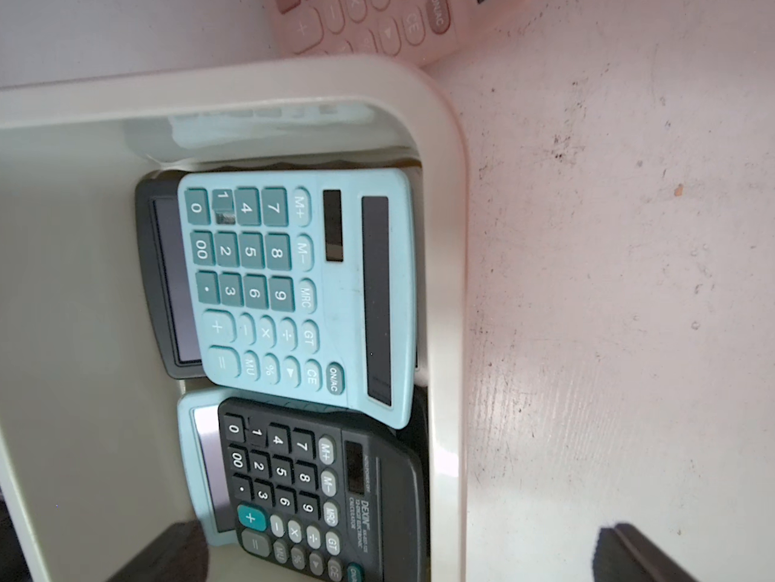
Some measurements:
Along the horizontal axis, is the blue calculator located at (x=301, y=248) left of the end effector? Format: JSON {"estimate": true}
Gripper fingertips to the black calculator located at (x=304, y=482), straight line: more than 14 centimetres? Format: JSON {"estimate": true}
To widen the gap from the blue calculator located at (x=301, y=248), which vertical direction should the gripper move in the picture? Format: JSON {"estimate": "down"}
